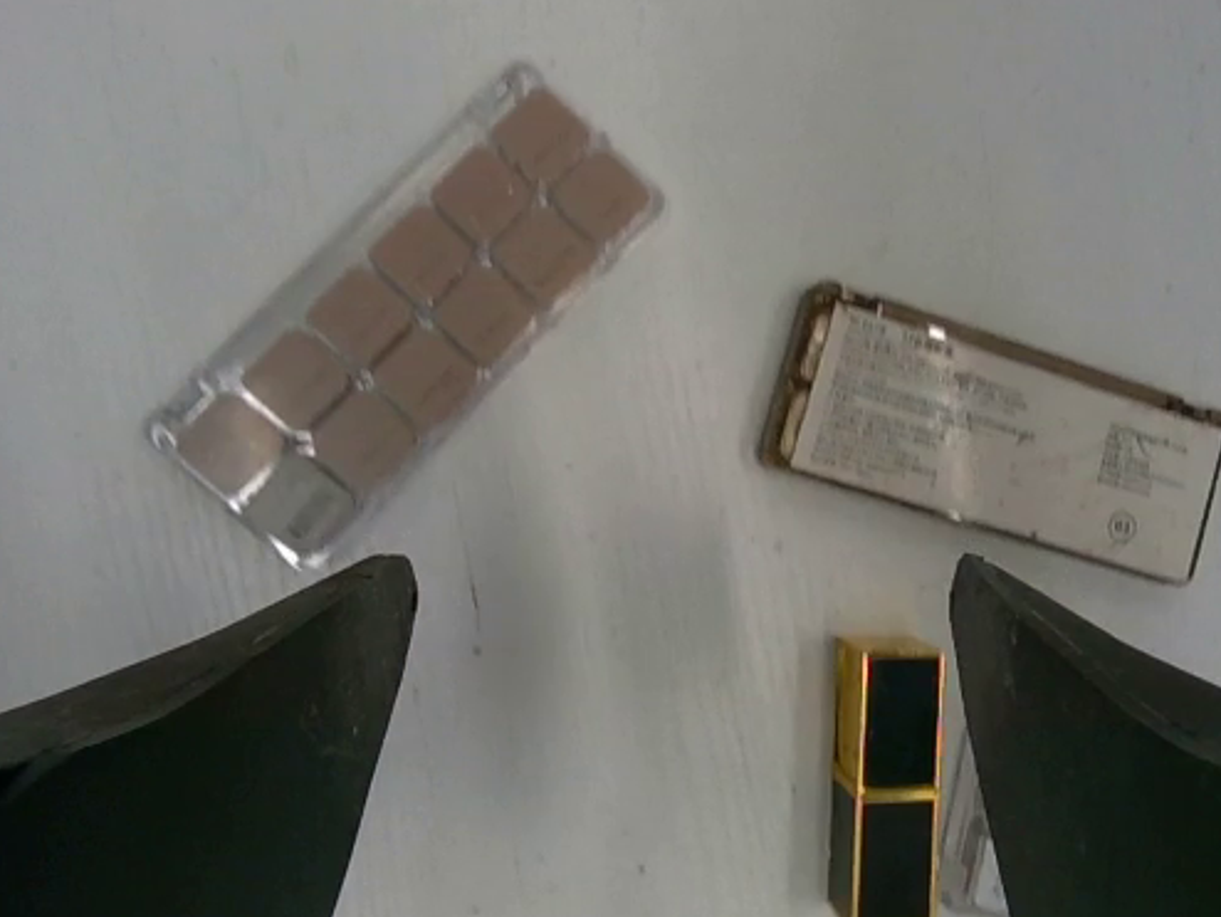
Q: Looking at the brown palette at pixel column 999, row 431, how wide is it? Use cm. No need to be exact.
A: 5 cm
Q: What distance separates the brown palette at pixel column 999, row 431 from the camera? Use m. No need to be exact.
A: 0.26 m
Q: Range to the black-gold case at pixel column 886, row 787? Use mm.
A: 246 mm
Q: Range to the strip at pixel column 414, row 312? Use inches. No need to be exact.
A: 9 in
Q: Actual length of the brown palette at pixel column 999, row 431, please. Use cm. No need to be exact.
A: 13 cm
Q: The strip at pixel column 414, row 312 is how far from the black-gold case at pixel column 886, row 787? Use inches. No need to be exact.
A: 7 in
